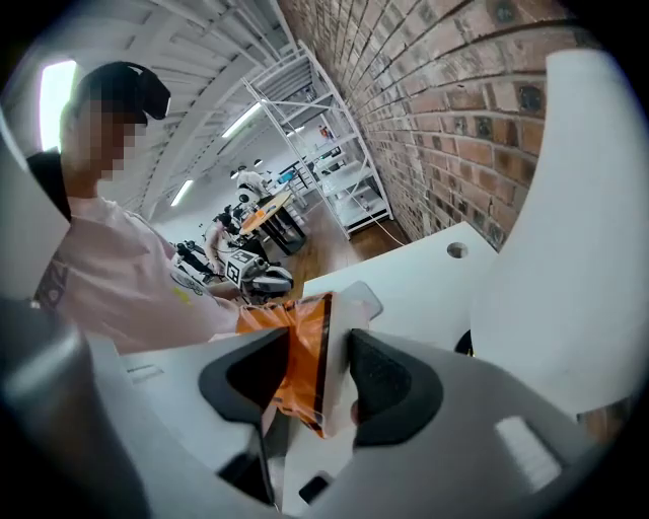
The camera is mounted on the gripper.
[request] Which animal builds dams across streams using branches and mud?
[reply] The beaver
[request] Say how far the orange plastic-wrapped tissue pack near (294, 345) is from the spot at pixel (430, 173). (Unit: centimetres)
[reply] My estimate is 64.1 cm.
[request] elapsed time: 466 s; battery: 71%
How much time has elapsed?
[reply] 466 s
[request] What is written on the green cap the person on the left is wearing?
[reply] The cap is black rather than green, and no writing can be made out on it.
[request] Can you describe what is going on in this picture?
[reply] A gripper with dark jaw tips is at a white table, around a shiny packet, while a person in a cap and a light top is close by on the left. Behind them is a workshop-like room with a brick wall, a white metal shelving rack, other equipment and bright ceiling lights.
